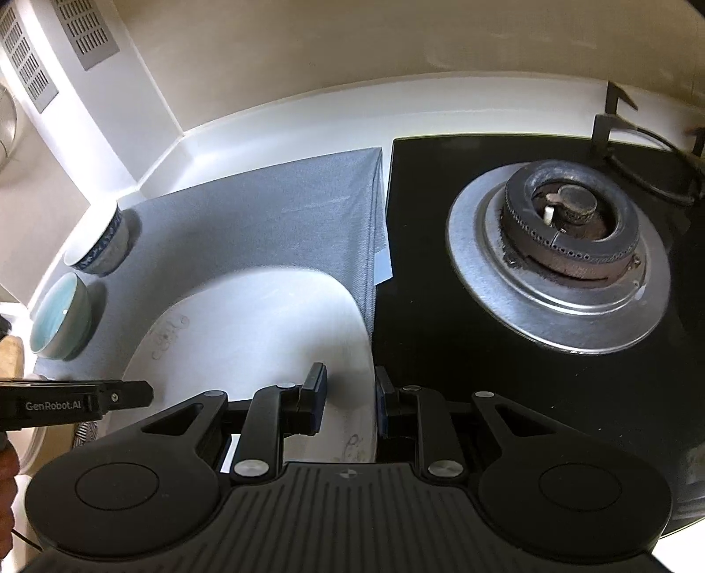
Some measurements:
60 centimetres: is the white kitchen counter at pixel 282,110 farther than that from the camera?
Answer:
No.
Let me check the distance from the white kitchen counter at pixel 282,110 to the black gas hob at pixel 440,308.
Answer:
About 37.8 centimetres.
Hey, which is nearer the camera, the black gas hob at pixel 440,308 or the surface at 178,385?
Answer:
The surface at 178,385.
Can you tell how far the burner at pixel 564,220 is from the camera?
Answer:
About 19.2 centimetres.
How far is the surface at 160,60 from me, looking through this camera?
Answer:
About 35.3 centimetres.
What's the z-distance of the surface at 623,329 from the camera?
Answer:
About 16.2 centimetres.
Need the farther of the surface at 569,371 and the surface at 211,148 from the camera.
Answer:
The surface at 211,148.
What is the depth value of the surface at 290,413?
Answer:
About 9.1 centimetres.
